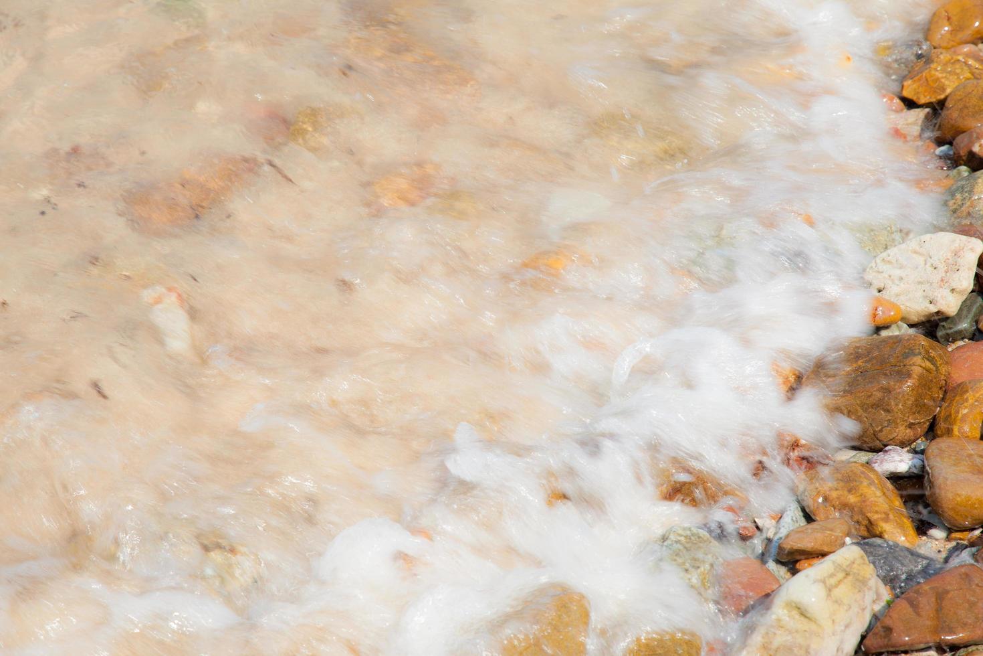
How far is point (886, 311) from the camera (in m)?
4.102
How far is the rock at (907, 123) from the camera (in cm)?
540.6
